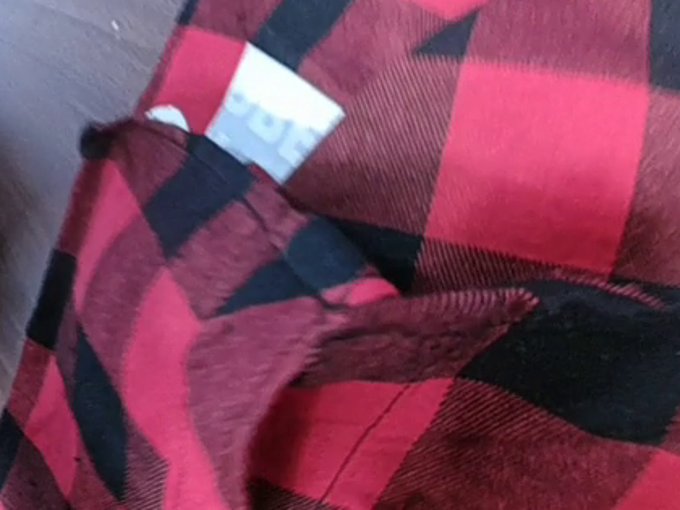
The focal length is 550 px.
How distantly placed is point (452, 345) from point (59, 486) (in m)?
0.16

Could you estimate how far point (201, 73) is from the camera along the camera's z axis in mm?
175

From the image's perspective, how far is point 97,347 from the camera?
0.480 feet

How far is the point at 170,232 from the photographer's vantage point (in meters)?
0.14

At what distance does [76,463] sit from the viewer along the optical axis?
160 mm

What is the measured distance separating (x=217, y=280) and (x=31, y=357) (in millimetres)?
120

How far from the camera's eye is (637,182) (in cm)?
9.6

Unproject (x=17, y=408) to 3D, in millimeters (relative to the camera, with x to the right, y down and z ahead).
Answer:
(-132, 63, 192)

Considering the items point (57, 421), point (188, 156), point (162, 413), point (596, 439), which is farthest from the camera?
point (57, 421)

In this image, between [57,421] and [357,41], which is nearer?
[357,41]

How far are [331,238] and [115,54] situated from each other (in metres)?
0.17

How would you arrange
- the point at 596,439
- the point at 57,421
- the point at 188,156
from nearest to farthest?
the point at 596,439, the point at 188,156, the point at 57,421

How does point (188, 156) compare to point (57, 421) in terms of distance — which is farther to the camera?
point (57, 421)

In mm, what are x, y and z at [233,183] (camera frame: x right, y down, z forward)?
(-26, -17, 131)

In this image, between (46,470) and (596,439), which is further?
(46,470)

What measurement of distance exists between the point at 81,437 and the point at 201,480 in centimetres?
6.9

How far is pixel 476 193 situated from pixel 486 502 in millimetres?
62

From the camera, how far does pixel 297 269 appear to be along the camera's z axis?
110 millimetres

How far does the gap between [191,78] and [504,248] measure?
0.404 feet

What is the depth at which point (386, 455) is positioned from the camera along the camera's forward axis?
0.349 ft

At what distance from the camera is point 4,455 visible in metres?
0.19

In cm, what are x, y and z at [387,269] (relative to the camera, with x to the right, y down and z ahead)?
(1.1, 0.3, 12.1)

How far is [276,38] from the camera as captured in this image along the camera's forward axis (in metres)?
0.16
